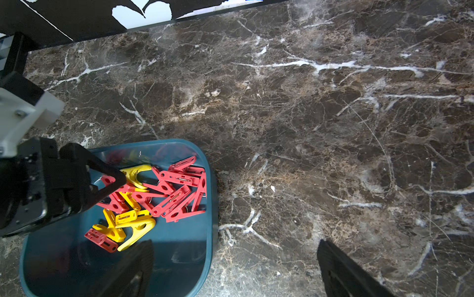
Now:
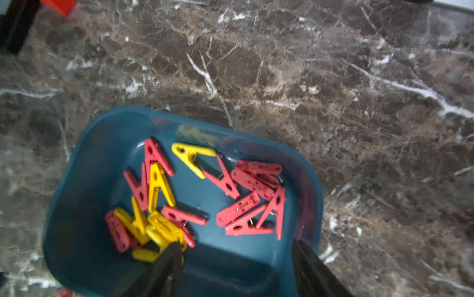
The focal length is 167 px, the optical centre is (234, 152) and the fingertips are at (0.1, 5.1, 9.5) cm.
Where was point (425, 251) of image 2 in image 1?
[329, 186]
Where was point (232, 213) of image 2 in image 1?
[165, 205]
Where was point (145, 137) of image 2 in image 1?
[100, 173]
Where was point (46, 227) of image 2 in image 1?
[22, 264]
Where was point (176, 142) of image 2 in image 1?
[121, 169]
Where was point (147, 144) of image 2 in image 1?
[103, 178]
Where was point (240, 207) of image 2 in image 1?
[172, 199]
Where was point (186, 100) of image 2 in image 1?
[124, 136]
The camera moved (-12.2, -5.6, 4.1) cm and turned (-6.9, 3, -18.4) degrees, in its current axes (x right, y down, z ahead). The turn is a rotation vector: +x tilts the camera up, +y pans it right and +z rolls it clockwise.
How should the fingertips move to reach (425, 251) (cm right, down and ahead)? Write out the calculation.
Same point in image 1: (329, 186)
Lens distortion: small
With the camera's turn undone = (329, 186) rotated by (6.9, -3, 18.4) degrees = (304, 190)
Parallax in x = 304 − 425 = -121 px
Pixels from centre = 304 − 234 = 70 px
Depth = (focal length × move right − pixels from centre × move ahead) ÷ parallax = (167 × (-12.2) − 70 × 4.1) ÷ (-121) = (-2037.4 − 287) ÷ (-121) = -2324.4 ÷ (-121) = 19.2 cm
Right of the camera ≈ 22.2 cm
Down from the camera ≈ 10.6 cm
From the fingertips = (right, down, depth) − fingertips = (22.2, 10.6, 19.2) − (0.1, 5.1, 9.5) = (22.1, 5.5, 9.7) cm
Between the fingers? no
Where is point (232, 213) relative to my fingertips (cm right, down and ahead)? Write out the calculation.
Same point in image 1: (165, 205)
Lens distortion: small
With the camera's turn undone = (165, 205) rotated by (6.9, -3, 18.4) degrees = (146, 159)
Parallax in x = 146 − 232 = -86 px
Pixels from centre = 146 − 234 = -88 px
Depth = (focal length × move right − pixels from centre × move ahead) ÷ parallax = (167 × (-12.2) − (-88) × 4.1) ÷ (-86) = (-2037.4 − (-360.8)) ÷ (-86) = -1676.6 ÷ (-86) = 19.5 cm
Right of the camera ≈ -0.3 cm
Down from the camera ≈ 6.6 cm
From the fingertips = (right, down, depth) − fingertips = (-0.3, 6.6, 19.5) − (0.1, 5.1, 9.5) = (-0.4, 1.5, 10.0) cm
Between the fingers? no
